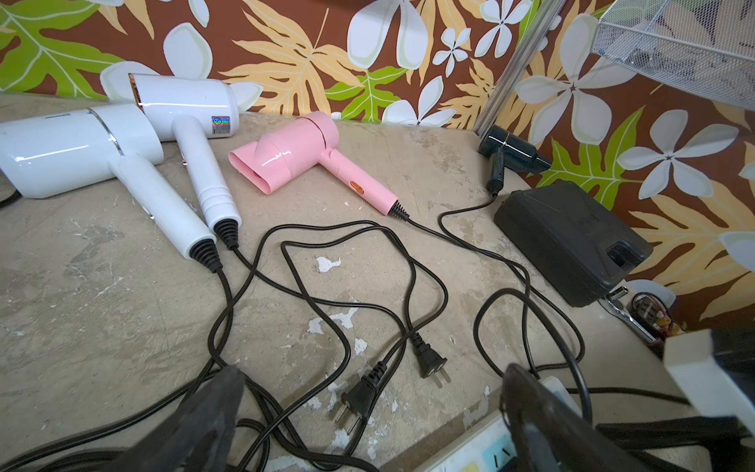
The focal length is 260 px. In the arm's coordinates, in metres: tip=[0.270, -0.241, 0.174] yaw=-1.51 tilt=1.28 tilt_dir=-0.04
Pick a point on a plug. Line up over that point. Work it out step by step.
Plug: pixel (431, 361)
Where the gripper would land: (313, 453)
Error right in the image ≈ 0.106 m
Error up in the image ≈ 0.073 m
Image right, in the arm's axes = (cos(yaw), sin(yaw)) = (cos(-1.51), sin(-1.51)) = (0.061, -0.998)
Image up, in the arm's axes = (-sin(yaw), cos(yaw)) = (0.998, 0.061)
Move = error right * image right + error up * image up = 0.106 * (0.061, -0.998) + 0.073 * (0.998, 0.061) = (0.079, -0.101) m
Goal = tip + move = (0.270, -0.241) + (0.079, -0.101) = (0.349, -0.342) m
Distance to move = sqrt(0.079^2 + (-0.101)^2) = 0.128 m
Lined up before the move (within 0.02 m)? 0.128 >= 0.02, so no
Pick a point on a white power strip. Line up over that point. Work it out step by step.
White power strip: pixel (481, 451)
Where the gripper would land: (313, 453)
Error right in the image ≈ 0.132 m
Error up in the image ≈ 0.004 m
Image right, in the arm's axes = (cos(yaw), sin(yaw)) = (cos(-1.51), sin(-1.51)) = (0.061, -0.998)
Image up, in the arm's axes = (-sin(yaw), cos(yaw)) = (0.998, 0.061)
Move = error right * image right + error up * image up = 0.132 * (0.061, -0.998) + 0.004 * (0.998, 0.061) = (0.012, -0.131) m
Goal = tip + move = (0.270, -0.241) + (0.012, -0.131) = (0.282, -0.372) m
Distance to move = sqrt(0.012^2 + (-0.131)^2) = 0.132 m
Lined up before the move (within 0.02 m)? 0.132 >= 0.02, so no
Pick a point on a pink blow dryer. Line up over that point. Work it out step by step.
Pink blow dryer: pixel (289, 150)
Where the gripper would land: (313, 453)
Error right in the image ≈ -0.087 m
Error up in the image ≈ 0.289 m
Image right, in the arm's axes = (cos(yaw), sin(yaw)) = (cos(-1.51), sin(-1.51)) = (0.061, -0.998)
Image up, in the arm's axes = (-sin(yaw), cos(yaw)) = (0.998, 0.061)
Move = error right * image right + error up * image up = -0.087 * (0.061, -0.998) + 0.289 * (0.998, 0.061) = (0.283, 0.104) m
Goal = tip + move = (0.270, -0.241) + (0.283, 0.104) = (0.553, -0.137) m
Distance to move = sqrt(0.283^2 + 0.104^2) = 0.302 m
Lined up before the move (within 0.02 m)? 0.302 >= 0.02, so no
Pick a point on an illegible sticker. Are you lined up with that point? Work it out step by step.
Illegible sticker: pixel (221, 122)
Where the gripper would land: (313, 453)
Error right in the image ≈ -0.189 m
Error up in the image ≈ 0.335 m
Image right, in the arm's axes = (cos(yaw), sin(yaw)) = (cos(-1.51), sin(-1.51)) = (0.061, -0.998)
Image up, in the arm's axes = (-sin(yaw), cos(yaw)) = (0.998, 0.061)
Move = error right * image right + error up * image up = -0.189 * (0.061, -0.998) + 0.335 * (0.998, 0.061) = (0.323, 0.209) m
Goal = tip + move = (0.270, -0.241) + (0.323, 0.209) = (0.593, -0.032) m
Distance to move = sqrt(0.323^2 + 0.209^2) = 0.385 m
Lined up (within 0.02 m)? 0.385 >= 0.02, so no
